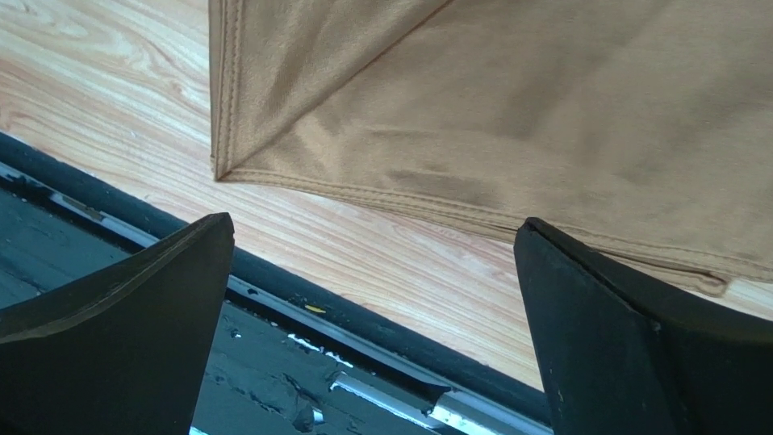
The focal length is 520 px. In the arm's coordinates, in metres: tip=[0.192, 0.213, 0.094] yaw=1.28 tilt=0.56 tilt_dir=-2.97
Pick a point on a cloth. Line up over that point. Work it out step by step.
Cloth: at (582, 53)
Going straight down, the gripper lands at: (425, 135)
Error right in the image ≈ 0.058 m
Error up in the image ≈ 0.037 m
Image right, in the arm's axes = (cos(yaw), sin(yaw)) = (cos(1.28), sin(1.28)) = (0.287, 0.958)
Image up, in the arm's axes = (-sin(yaw), cos(yaw)) = (-0.958, 0.287)
Move = error right × image right + error up × image up = 0.058 × (0.287, 0.958) + 0.037 × (-0.958, 0.287) = (-0.019, 0.066) m
New position = tip + move = (0.192, 0.213) + (-0.019, 0.066) = (0.173, 0.279) m
Distance to move = √((-0.019)² + 0.066²) = 0.069 m
Lined up before the move (within 0.02 m)? 0.069 ≥ 0.02, so no
